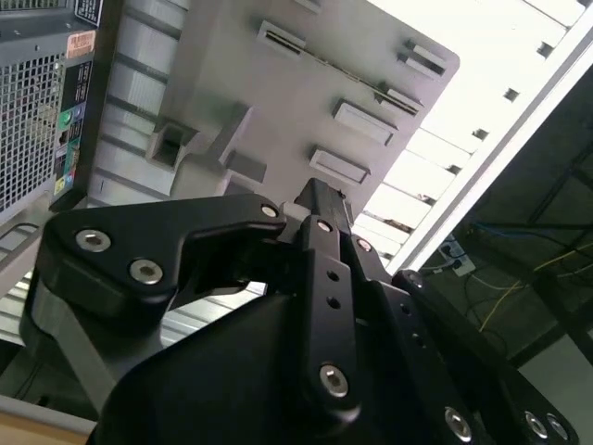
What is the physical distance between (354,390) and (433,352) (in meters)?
0.028

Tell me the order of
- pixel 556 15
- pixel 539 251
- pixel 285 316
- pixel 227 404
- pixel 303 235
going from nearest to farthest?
pixel 227 404, pixel 285 316, pixel 303 235, pixel 556 15, pixel 539 251

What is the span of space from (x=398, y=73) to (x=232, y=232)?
26.0 centimetres

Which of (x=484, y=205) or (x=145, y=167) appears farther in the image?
(x=484, y=205)

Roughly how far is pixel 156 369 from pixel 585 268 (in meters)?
1.700

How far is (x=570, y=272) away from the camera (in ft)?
4.489

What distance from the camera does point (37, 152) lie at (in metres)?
0.280

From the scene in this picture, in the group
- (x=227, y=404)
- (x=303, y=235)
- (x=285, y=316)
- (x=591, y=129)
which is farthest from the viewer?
(x=591, y=129)

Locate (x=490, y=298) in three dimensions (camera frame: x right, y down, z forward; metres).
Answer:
(0.800, 0.324, 1.492)

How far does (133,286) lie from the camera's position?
70 millimetres

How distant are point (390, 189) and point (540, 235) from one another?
3.898 ft

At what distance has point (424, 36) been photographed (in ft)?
0.958

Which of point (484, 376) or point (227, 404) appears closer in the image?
point (227, 404)

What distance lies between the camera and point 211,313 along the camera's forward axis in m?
0.477

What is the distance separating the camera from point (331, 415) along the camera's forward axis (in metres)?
0.060

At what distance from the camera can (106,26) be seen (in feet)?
0.940

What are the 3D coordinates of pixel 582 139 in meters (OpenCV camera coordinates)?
(0.881, -0.246, 1.114)

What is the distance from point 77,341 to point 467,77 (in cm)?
34.2

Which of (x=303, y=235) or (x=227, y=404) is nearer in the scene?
(x=227, y=404)

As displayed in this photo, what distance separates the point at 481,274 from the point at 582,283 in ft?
1.253

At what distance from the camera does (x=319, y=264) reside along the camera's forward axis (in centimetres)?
9.6

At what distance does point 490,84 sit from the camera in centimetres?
31.7

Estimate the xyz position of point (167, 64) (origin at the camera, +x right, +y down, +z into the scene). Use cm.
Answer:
(-11.1, -13.5, 31.6)
